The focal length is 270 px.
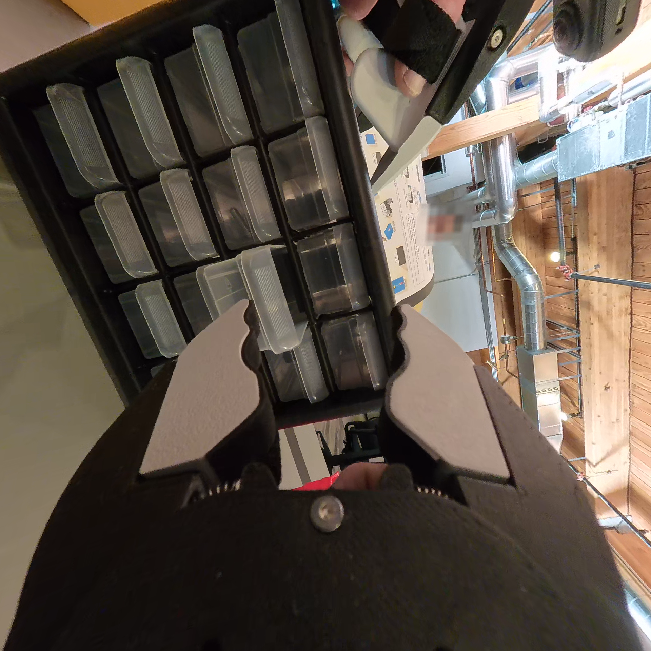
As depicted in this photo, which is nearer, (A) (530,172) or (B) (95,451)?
(B) (95,451)

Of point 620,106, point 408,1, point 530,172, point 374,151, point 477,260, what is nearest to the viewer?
point 408,1

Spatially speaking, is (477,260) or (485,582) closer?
(485,582)

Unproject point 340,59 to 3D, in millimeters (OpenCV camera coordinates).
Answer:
(8, -142, 146)

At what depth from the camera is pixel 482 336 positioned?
476.3 centimetres

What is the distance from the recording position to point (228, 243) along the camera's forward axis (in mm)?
186

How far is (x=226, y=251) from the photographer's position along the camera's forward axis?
0.186m

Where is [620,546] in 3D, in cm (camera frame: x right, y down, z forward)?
(333.2, 249.4, 308.3)

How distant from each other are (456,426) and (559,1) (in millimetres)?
264

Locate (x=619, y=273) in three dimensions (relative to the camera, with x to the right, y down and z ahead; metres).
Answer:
(2.785, -0.497, 2.589)

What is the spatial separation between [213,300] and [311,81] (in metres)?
0.139

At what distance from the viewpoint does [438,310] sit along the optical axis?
471.0 centimetres

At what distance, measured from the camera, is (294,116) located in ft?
0.535

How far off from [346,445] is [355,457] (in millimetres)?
460

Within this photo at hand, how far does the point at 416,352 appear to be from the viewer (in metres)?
0.094

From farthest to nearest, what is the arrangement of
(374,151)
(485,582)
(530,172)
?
(530,172)
(374,151)
(485,582)

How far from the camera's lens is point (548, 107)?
204.2 cm

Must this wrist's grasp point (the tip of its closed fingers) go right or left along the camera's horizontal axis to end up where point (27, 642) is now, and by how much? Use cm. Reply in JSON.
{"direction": "left", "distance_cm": 4.3}

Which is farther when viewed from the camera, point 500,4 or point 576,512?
point 500,4

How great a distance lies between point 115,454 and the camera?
0.062 m

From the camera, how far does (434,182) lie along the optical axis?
11.999ft

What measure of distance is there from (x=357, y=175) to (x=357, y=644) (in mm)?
179

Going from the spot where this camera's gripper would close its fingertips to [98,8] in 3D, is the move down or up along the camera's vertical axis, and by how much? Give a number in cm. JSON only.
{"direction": "up", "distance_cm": 28.3}

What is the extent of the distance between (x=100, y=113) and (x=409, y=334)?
227mm

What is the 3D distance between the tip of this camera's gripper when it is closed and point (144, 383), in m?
0.162

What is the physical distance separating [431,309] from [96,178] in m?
4.951

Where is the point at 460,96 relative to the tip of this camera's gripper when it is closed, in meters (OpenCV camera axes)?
(0.072, -0.113, 0.003)
